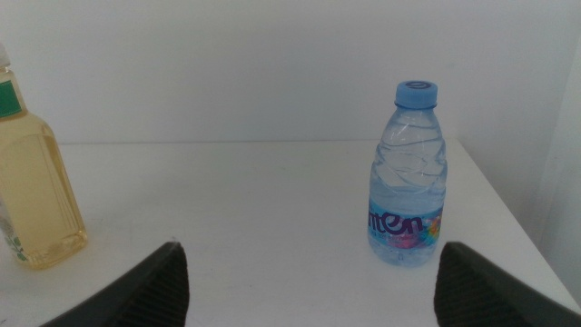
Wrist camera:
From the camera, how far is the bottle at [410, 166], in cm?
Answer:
Close to 33.2 cm.
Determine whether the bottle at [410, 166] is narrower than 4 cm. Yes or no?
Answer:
No
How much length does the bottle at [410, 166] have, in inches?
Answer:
I'd guess 6.4 in.
